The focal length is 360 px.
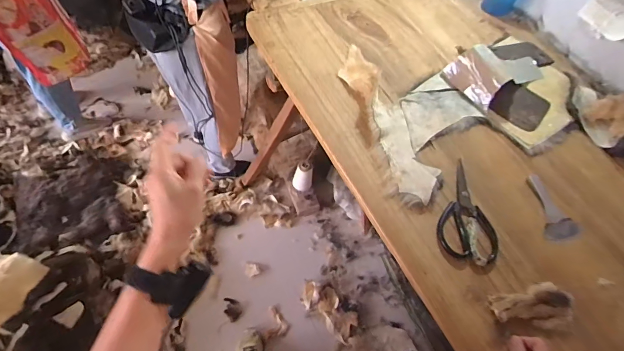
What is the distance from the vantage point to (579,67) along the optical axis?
104.2 centimetres

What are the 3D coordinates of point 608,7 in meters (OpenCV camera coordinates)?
(0.732, -0.415, 0.898)

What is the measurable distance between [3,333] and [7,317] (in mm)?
47

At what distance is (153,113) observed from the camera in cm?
192.8

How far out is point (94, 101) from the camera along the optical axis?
1.931 metres

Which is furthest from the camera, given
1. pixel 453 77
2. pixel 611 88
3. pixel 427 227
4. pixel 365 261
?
pixel 365 261

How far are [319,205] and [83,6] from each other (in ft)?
6.339

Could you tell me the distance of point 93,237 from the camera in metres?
1.514

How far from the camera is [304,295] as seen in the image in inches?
59.91

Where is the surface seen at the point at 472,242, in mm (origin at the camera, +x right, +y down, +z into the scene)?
(292, 122, 655)

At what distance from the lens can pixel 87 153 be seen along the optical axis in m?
1.762

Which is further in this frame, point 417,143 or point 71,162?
point 71,162

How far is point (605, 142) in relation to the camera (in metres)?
0.871

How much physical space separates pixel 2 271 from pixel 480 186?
146.5 cm

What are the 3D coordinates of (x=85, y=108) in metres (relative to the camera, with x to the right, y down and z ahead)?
(-1.226, -0.365, 1.896)

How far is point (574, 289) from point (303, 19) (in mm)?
837

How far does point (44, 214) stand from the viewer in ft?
4.856

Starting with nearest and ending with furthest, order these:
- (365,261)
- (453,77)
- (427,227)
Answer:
(427,227), (453,77), (365,261)

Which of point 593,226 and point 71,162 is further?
point 71,162

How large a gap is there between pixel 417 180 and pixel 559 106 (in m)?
0.496

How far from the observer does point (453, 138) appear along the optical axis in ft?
2.609

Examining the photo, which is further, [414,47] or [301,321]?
[301,321]

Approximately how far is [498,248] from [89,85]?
216.0cm
